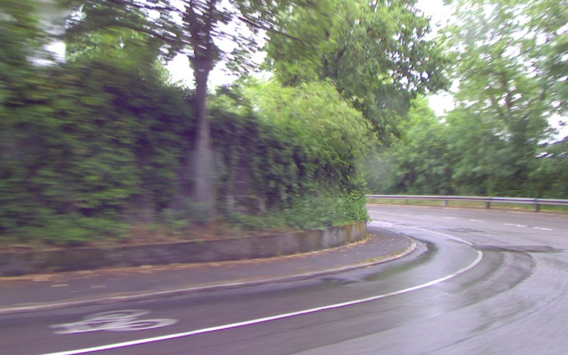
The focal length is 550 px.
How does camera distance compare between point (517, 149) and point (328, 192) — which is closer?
point (328, 192)

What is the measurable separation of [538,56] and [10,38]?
99.5ft

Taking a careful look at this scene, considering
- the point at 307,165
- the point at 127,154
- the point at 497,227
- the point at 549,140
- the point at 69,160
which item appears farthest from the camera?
the point at 549,140

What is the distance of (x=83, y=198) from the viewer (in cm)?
959

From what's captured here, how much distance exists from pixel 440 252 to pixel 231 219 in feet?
19.3

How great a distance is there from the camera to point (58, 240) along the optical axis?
28.5 feet

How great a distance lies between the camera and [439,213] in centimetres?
3347

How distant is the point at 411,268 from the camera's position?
1154 centimetres

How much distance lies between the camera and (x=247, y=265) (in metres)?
10.2

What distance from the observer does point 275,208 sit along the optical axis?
13901 millimetres

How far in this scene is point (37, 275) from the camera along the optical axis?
318 inches

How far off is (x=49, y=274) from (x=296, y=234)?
6915mm

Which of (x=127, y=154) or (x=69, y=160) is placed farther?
(x=127, y=154)

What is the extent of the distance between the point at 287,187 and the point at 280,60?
323 centimetres

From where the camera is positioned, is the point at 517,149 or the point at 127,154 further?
the point at 517,149

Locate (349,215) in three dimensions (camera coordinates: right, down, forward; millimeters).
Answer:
(1998, 1171, 17847)

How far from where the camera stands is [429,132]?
4646cm

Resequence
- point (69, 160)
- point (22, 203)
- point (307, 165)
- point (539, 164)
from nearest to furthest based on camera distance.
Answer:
point (22, 203), point (69, 160), point (307, 165), point (539, 164)

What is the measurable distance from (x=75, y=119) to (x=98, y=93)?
0.63m

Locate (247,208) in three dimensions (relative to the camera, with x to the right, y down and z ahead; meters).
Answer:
(-0.90, 0.73, 13.34)

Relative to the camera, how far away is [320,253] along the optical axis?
12.8 meters

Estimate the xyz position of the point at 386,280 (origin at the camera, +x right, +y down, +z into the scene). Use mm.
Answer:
(1750, 1725, 9972)

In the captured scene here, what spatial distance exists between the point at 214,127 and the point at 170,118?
149 centimetres
